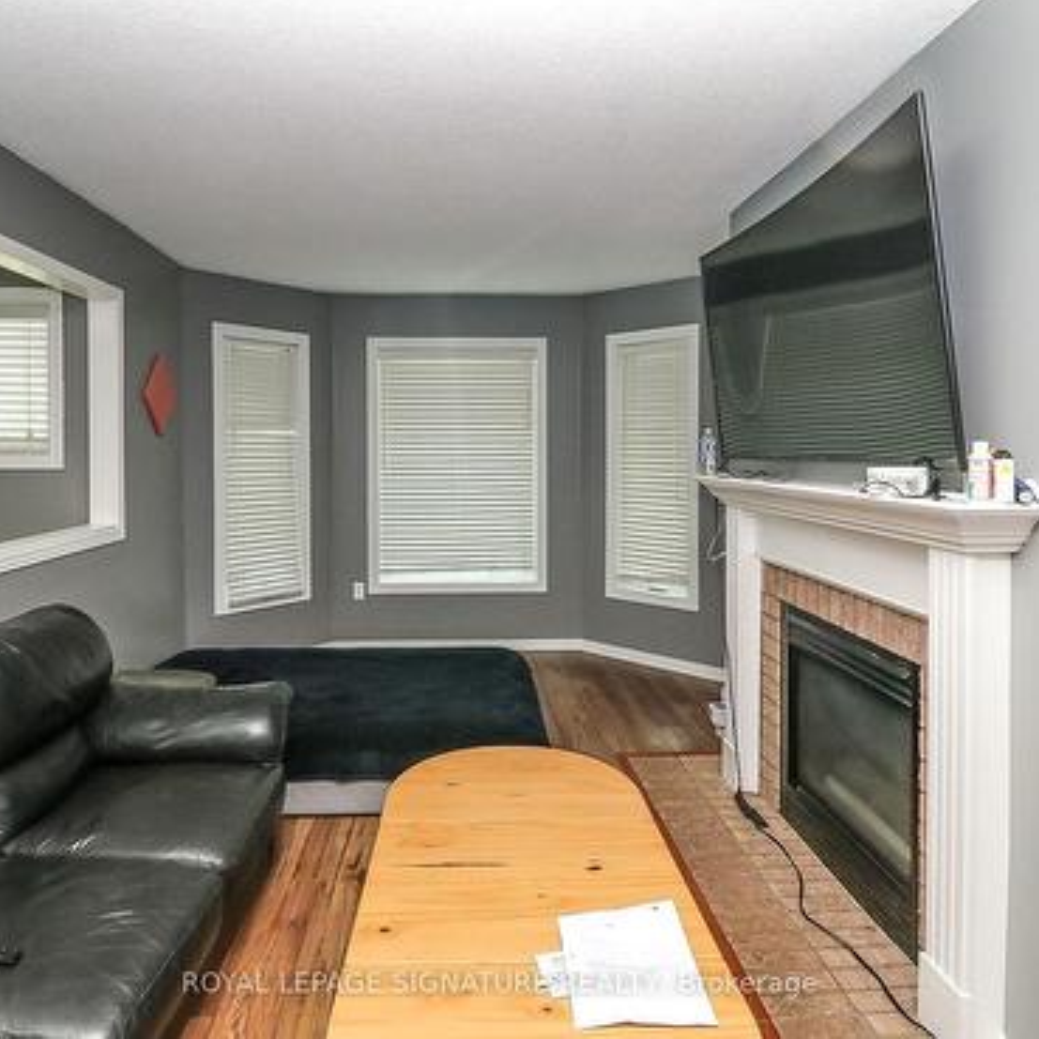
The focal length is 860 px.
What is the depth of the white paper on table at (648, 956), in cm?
163.0
